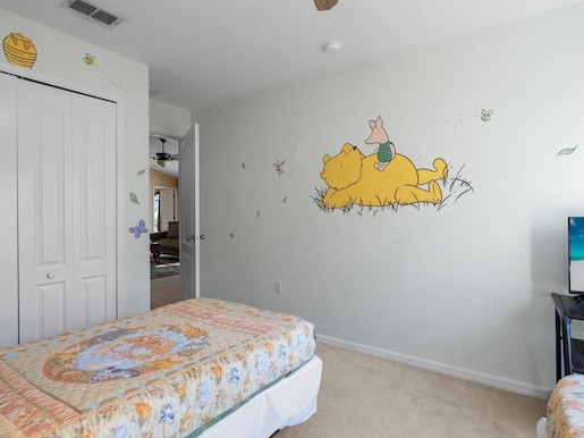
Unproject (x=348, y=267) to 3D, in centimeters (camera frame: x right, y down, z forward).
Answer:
(51, 43, 298)

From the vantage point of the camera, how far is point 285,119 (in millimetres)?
3379

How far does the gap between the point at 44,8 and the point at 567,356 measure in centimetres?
369

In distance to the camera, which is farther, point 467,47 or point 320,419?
point 467,47

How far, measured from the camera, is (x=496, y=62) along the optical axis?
2.25m

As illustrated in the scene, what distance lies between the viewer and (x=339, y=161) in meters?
3.00

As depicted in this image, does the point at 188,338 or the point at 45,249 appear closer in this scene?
the point at 188,338

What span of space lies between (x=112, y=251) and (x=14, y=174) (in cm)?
85

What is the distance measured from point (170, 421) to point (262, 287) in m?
2.38

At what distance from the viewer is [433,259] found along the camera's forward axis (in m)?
2.54

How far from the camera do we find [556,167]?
6.80 ft

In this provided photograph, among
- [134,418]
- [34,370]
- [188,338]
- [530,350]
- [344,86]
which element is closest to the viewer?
[134,418]

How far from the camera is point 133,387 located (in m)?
1.23

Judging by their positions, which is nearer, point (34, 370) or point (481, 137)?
point (34, 370)

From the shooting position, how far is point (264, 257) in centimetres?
357

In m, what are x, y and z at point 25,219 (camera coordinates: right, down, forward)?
(-1.80, 0.00, 2.37)

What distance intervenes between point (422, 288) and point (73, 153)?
9.36ft

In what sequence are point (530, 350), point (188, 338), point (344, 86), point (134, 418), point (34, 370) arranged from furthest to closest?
1. point (344, 86)
2. point (530, 350)
3. point (188, 338)
4. point (34, 370)
5. point (134, 418)

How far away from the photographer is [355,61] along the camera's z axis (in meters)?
2.82

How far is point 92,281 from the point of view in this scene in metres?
2.71

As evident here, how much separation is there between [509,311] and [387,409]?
1.07 metres

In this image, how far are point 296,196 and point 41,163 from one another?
202 centimetres

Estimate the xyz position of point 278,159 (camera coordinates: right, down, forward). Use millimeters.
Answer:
(-132, -614, 3443)
